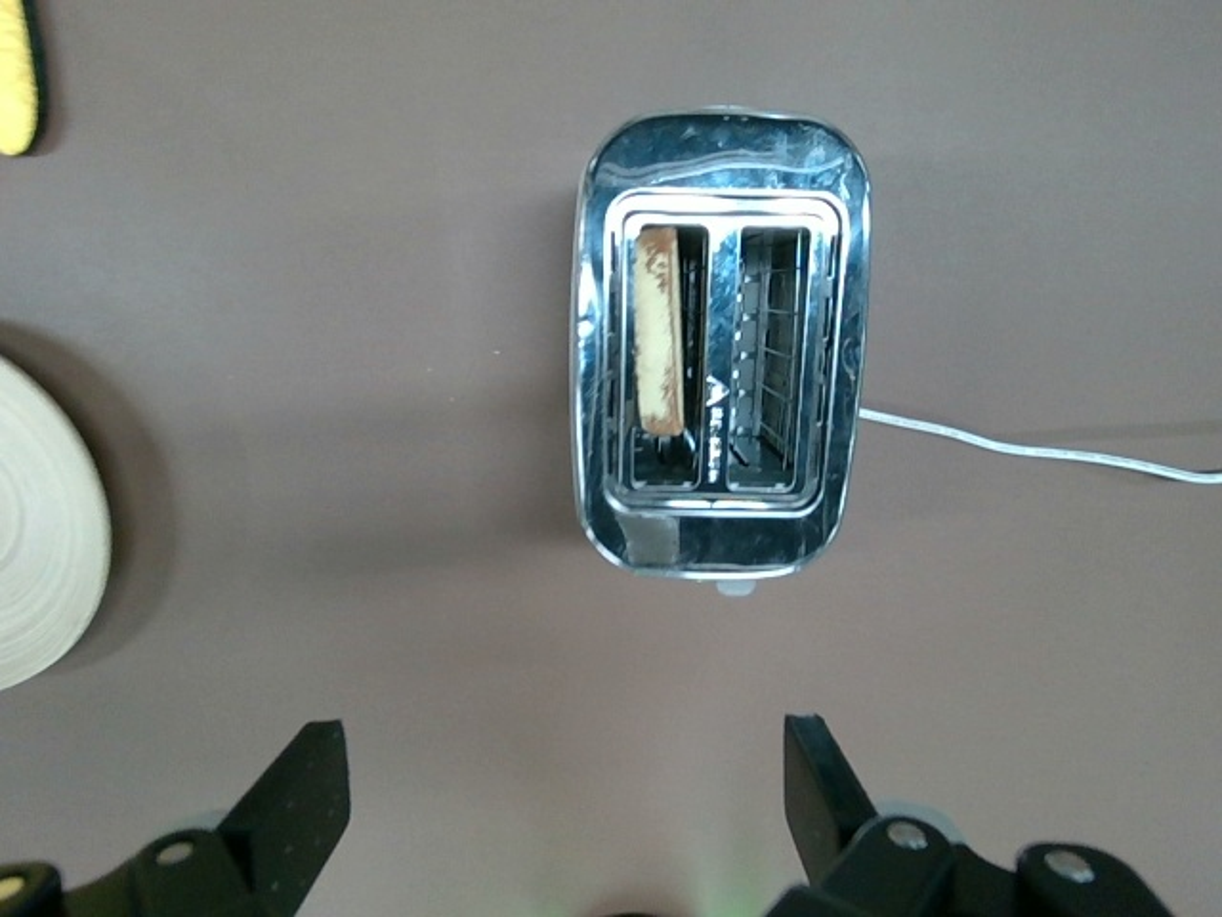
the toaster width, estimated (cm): 15.4
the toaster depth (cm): 38.0
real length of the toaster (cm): 24.7
